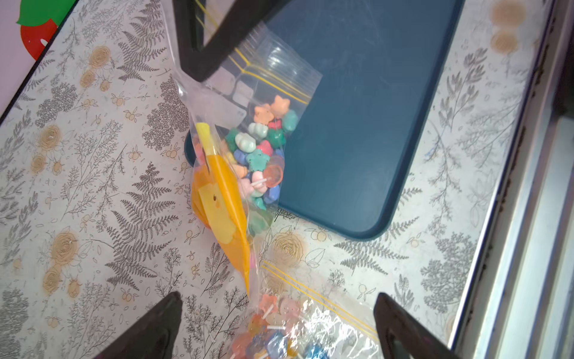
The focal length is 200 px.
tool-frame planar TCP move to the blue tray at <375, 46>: Right: 12.3 centimeters and up: 12.1 centimeters
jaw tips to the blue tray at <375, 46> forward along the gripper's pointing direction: 24.4 centimeters
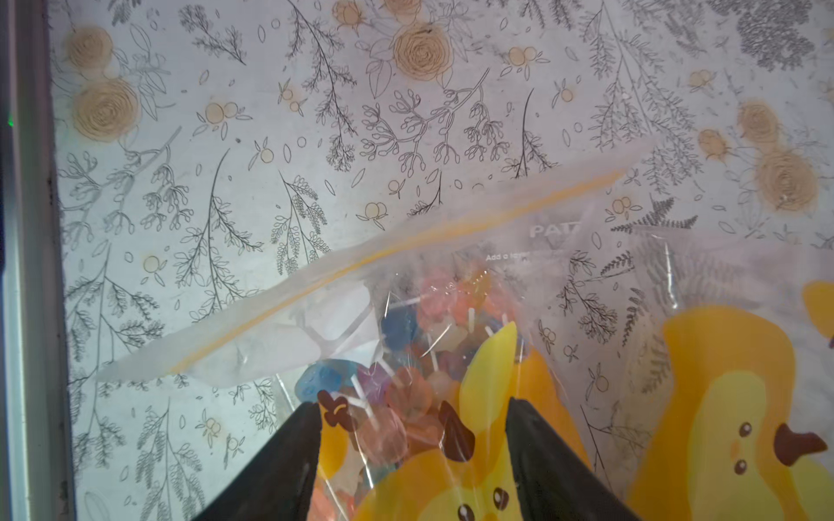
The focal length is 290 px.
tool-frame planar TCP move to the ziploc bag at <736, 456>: Right: 16.5 centimeters and down: 6.5 centimeters
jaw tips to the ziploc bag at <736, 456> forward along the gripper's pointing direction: 2.9 centimeters
